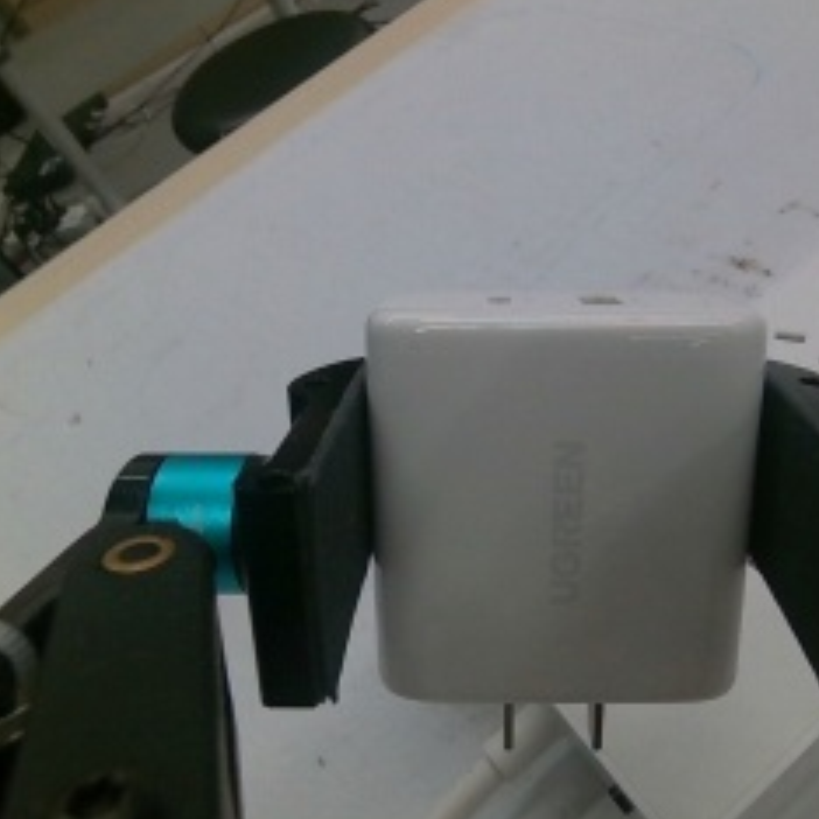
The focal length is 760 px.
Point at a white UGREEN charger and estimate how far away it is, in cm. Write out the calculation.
Location: (565, 404)
Endpoints: (376, 498), (747, 498)
Size in the image = 747 - 376 = 371 px
Actual size ≈ 4.1 cm
Depth = focal length * actual size / size in the image = 760 * 4.1 / 371 = 8.4 cm
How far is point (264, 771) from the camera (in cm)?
20.0
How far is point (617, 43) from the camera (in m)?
0.375
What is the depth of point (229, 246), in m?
0.358
